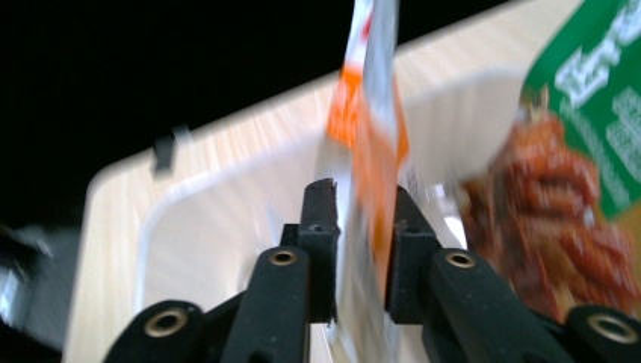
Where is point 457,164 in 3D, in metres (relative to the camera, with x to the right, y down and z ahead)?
(0.103, -0.013, 0.245)

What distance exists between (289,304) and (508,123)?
0.214 metres

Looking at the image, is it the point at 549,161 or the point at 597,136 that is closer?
the point at 597,136

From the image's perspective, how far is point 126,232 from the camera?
0.306 metres

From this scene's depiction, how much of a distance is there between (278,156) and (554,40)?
6.07 inches

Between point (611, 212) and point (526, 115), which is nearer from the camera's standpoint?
point (611, 212)

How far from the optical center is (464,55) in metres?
0.336

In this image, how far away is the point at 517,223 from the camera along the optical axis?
16.6 cm

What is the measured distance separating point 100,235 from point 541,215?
0.352m

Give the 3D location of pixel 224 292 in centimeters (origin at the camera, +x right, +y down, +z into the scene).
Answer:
(-6.9, 8.0, 23.7)

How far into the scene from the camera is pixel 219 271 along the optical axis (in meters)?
0.234

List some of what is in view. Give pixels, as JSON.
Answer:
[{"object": "orange-and-white packet", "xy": [372, 136]}]

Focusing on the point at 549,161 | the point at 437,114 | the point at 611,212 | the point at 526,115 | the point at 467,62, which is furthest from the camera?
the point at 467,62

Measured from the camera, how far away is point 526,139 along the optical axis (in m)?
0.172

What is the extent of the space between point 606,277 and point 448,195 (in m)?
0.136

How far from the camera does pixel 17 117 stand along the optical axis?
0.696 metres

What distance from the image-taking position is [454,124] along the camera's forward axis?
0.212 m

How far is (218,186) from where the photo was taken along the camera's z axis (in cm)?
19.3
